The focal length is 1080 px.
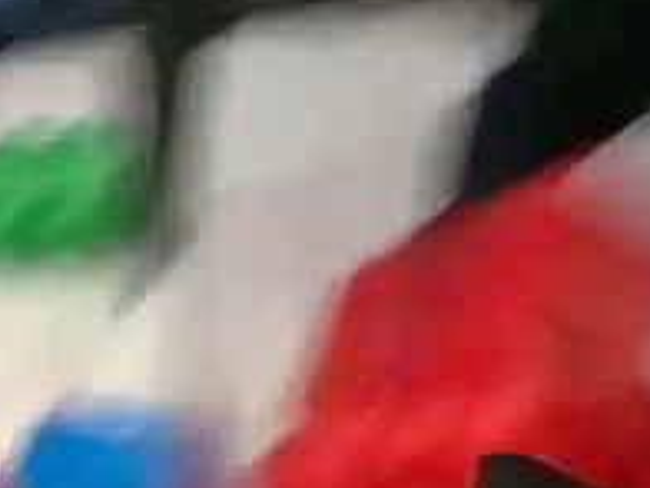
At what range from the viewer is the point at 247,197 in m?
0.49

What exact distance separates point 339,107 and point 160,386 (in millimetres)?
195

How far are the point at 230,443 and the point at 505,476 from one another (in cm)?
28.8

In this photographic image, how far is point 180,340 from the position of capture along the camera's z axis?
0.43 m

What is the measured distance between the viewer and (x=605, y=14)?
0.24 m

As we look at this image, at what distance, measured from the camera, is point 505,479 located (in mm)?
101

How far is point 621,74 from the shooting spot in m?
0.24

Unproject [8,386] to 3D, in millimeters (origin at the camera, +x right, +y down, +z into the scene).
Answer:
(-127, 57, 414)

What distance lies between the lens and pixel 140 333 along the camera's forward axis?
16.94 inches

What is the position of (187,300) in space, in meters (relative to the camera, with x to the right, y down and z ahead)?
(-0.058, 0.023, 0.444)

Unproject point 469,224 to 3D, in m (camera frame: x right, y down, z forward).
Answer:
(0.030, -0.004, 0.249)

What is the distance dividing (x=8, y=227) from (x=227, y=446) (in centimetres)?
16.0

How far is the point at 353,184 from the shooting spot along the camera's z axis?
49.3cm

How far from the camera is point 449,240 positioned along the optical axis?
0.26 meters

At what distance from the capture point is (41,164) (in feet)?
1.58

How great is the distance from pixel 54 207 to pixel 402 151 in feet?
0.53
